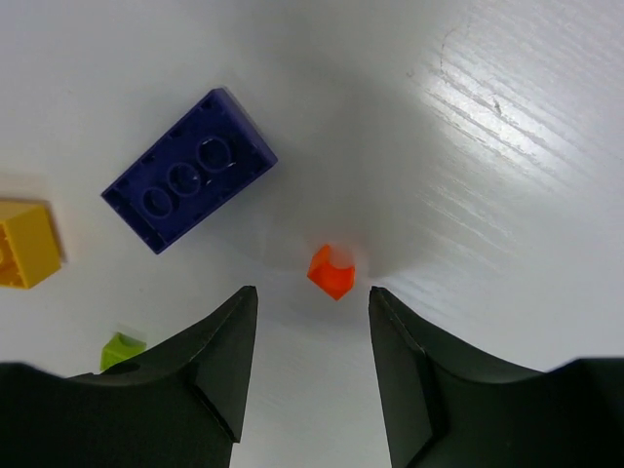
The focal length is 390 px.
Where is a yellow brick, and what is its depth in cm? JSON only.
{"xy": [29, 249], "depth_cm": 15.7}
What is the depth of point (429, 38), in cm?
12.0
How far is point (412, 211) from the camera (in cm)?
14.4
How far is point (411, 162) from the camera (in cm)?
13.7
